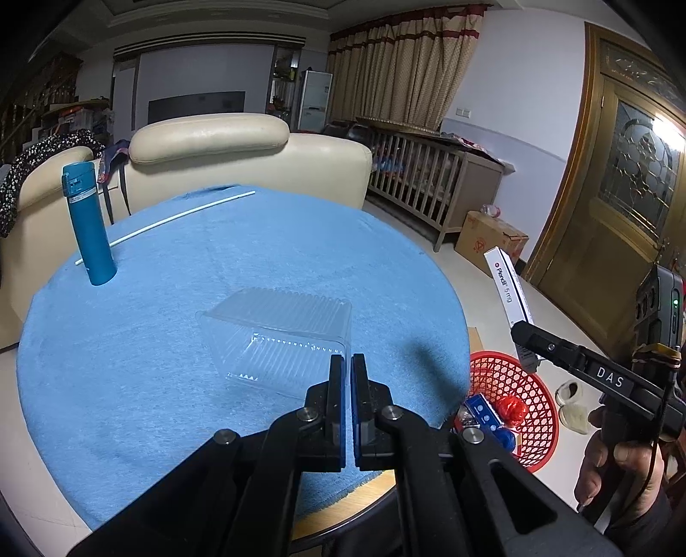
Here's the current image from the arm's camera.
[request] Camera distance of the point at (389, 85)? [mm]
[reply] Its depth is about 2595 millimeters.
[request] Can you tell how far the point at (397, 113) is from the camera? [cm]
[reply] 265.8 centimeters from the camera.
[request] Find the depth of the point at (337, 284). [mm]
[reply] The depth is 430 millimeters.
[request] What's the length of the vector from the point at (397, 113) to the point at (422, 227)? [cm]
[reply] Around 171.1 centimeters.
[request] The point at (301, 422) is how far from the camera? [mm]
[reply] 74 millimeters from the camera.
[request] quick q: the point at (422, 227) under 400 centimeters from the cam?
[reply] Yes
